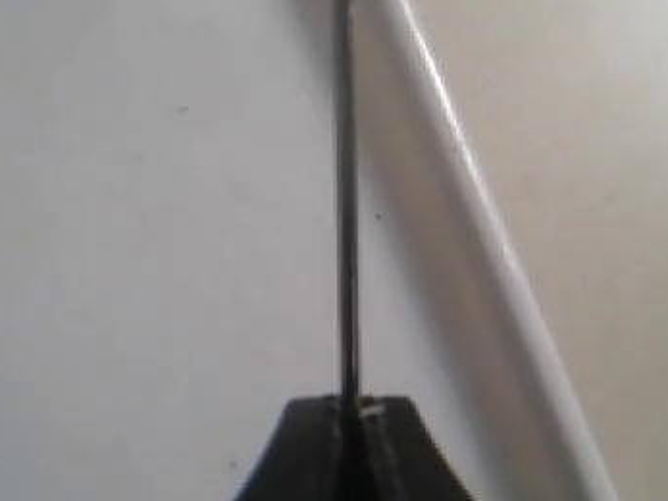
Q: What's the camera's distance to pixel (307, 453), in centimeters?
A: 10
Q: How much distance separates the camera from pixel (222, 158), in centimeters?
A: 17
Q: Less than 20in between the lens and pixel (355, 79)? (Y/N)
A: Y
